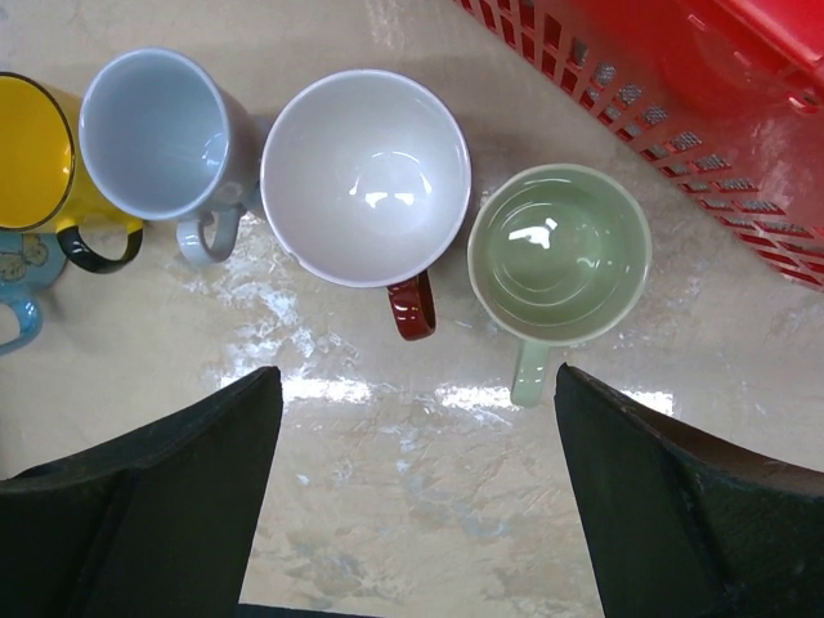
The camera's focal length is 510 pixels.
### How much more forward travel do the fingers need to be level with the white mug @ <170, 144>?
approx. 196 millimeters

### What is the depth gap between the gripper fingertips and the yellow mug @ <49, 196>, along the approach direction only?
approx. 154 millimeters

### How far ahead along the tool axis is the blue butterfly mug @ <32, 260> from the TCP?
approx. 171 millimeters

### State the distance between the gripper fingertips and the green mug @ <559, 238>.
approx. 205 millimeters

